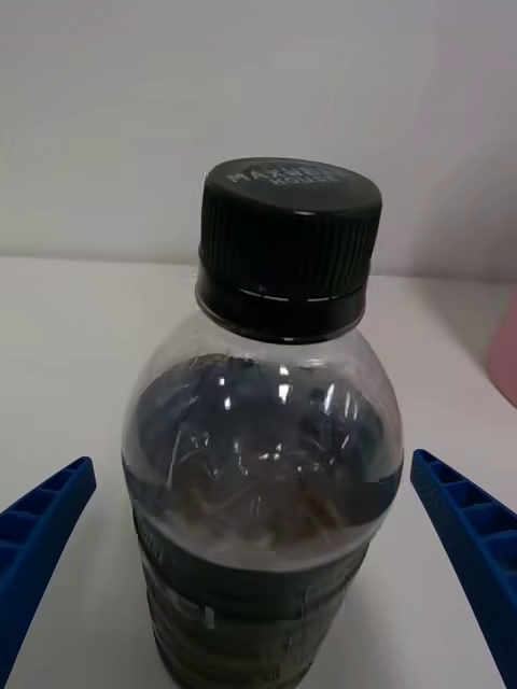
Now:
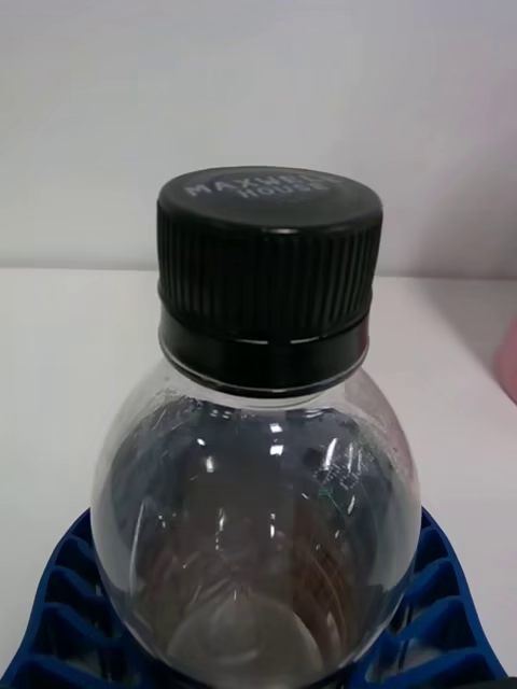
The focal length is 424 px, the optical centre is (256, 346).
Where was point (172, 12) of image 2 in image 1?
[189, 14]
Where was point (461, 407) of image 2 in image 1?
[452, 398]
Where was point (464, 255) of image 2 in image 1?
[460, 257]
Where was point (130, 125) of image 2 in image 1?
[144, 121]
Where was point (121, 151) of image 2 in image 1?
[134, 145]
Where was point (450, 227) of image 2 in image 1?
[447, 230]
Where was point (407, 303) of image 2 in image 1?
[404, 300]
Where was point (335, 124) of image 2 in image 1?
[340, 126]
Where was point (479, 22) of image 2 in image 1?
[480, 34]
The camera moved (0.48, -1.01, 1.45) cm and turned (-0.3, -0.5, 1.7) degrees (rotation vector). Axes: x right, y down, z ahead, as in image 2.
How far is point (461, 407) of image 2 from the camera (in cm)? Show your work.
Same point in image 1: (452, 398)
Lens distortion: small
Corrected for the turn = (452, 398) rotated by (0.3, 0.5, -1.7) degrees = (458, 390)
Parallax in y = 390 − 407 = -17 px
Pixels from centre = 390 − 346 = 44 px
Depth = (focal length × move down − pixels from centre × move ahead) / parallax = (424 × (-1.01) − 44 × 1.45) / (-17) = (-428.24 − 63.8) / (-17) = -492.04 / (-17) = 28.9 cm
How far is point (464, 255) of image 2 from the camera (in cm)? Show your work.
Same point in image 1: (460, 257)
Lens distortion: small
Corrected for the turn = (460, 257) rotated by (0.3, 0.5, -1.7) degrees = (462, 248)
Parallax in y = 248 − 255 = -7 px, too small to triangulate
Estimated depth ≈ 43.2 cm
